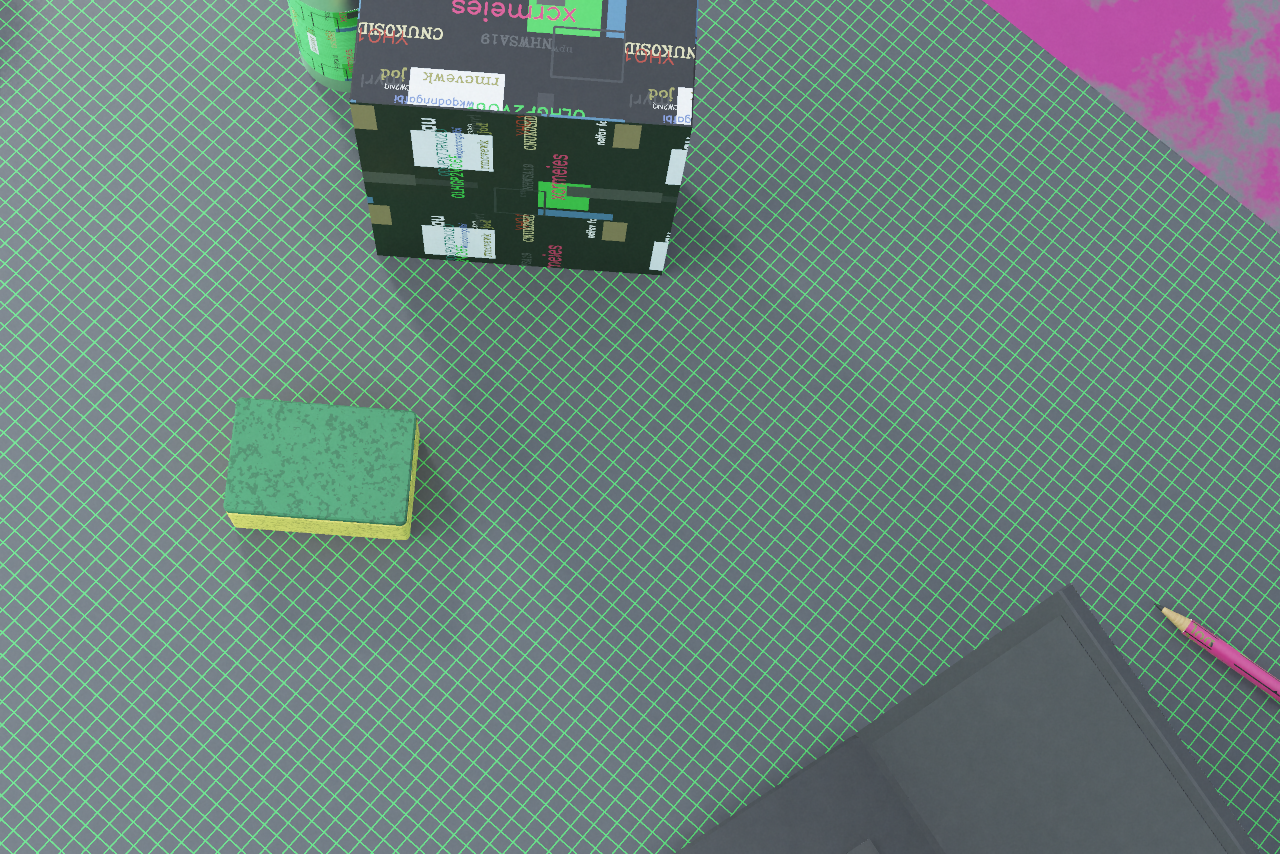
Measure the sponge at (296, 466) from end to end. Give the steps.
True size: about 9.5 cm
Opposite edges: (229, 461), (415, 476)
Apparent size = sqrt((415 - 229)^2 + (476 - 461)^2) = 187 px
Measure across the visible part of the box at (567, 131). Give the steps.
True size: about 15.7 cm
Opposite edges: (353, 121), (689, 138)
Apparent size = sqrt((689 - 353)^2 + (138 - 121)^2) = 336 px
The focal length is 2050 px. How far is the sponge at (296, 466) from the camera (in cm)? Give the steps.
Depth = focal length * true size / apparent size = 2050 * 9.5 / 187 = 104.1 cm
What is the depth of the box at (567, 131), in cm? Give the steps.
Depth = focal length * true size / apparent size = 2050 * 15.7 / 336 = 95.8 cm
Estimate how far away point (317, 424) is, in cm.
106.1
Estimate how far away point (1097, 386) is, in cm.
113.6
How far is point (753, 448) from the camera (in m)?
1.114
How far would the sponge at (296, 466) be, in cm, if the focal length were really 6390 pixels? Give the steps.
Depth = focal length * true size / apparent size = 6390 * 9.5 / 187 = 324.6 cm
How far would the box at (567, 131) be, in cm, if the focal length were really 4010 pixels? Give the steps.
Depth = focal length * true size / apparent size = 4010 * 15.7 / 336 = 187.4 cm
